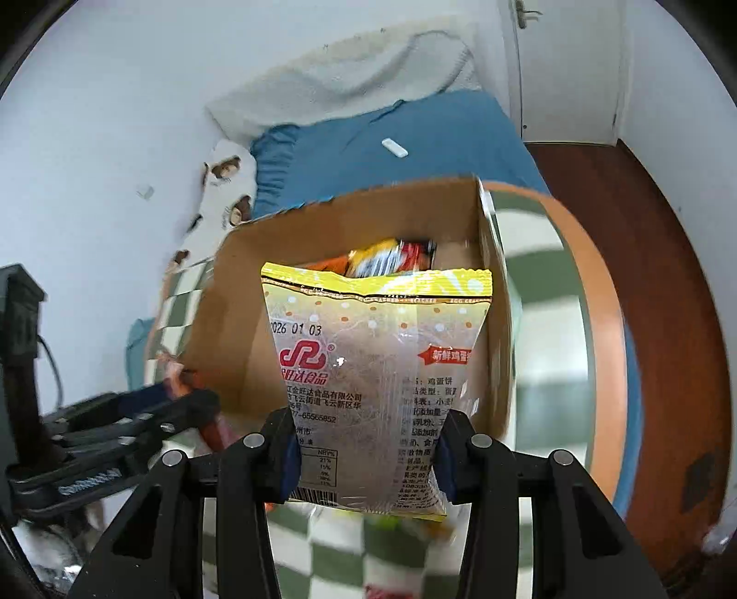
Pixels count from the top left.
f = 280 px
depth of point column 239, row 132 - 135 cm.
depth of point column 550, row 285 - 25 cm.
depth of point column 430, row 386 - 9 cm.
